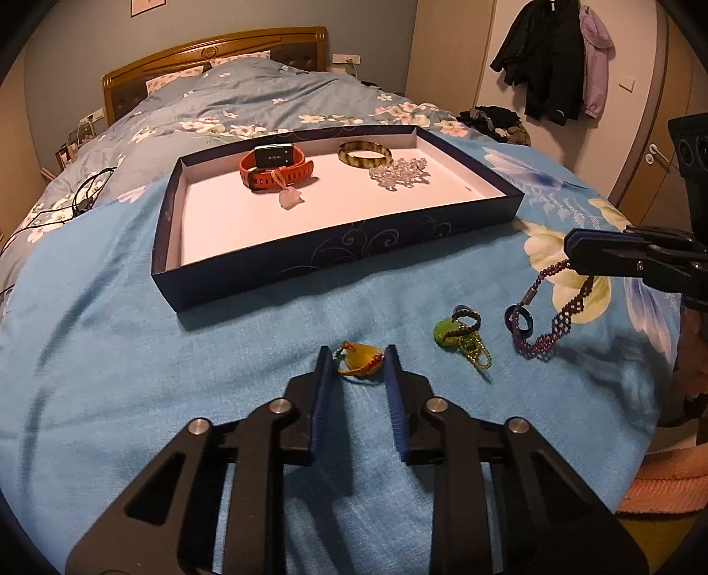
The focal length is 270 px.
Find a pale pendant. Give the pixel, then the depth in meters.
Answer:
(290, 199), 0.211 meters

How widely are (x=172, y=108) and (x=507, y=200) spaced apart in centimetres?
106.6

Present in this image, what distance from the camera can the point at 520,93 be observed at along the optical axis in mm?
1189

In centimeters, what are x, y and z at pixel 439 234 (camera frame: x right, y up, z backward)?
(6.2, 3.8, -19.6)

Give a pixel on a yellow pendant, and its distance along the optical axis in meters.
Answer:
[359,361], 0.124 meters

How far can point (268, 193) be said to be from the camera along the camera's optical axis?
8.78 inches

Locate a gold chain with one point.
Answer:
(460, 334)

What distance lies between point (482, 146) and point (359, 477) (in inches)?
18.98

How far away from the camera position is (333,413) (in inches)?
4.40

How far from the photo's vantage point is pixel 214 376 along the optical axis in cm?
11.5

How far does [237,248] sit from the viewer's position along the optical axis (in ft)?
0.577

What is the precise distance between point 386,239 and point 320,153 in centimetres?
17.7

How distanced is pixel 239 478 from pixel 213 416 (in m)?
0.068

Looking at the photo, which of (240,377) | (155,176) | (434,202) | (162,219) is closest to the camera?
(240,377)

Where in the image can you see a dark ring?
(520, 319)

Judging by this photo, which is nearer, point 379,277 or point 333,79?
point 379,277

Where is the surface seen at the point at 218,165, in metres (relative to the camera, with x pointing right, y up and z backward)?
(-0.146, 0.127, -0.242)

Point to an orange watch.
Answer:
(275, 170)

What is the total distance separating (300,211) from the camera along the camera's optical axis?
20.7 centimetres

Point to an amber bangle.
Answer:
(365,155)

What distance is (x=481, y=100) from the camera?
151.4 centimetres

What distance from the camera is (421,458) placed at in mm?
63

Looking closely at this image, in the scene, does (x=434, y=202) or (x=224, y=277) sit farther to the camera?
(x=434, y=202)
